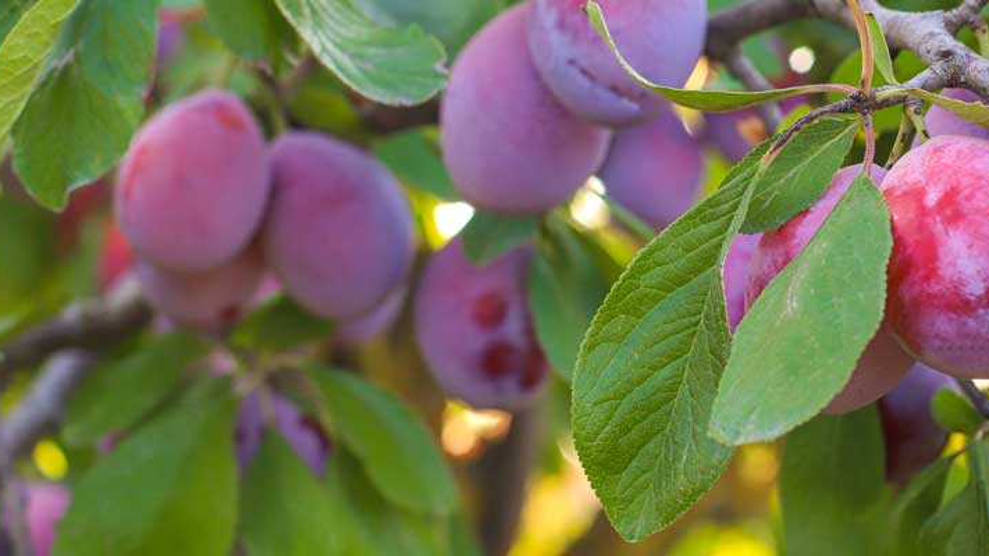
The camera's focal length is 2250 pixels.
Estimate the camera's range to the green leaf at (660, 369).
44.5 cm.

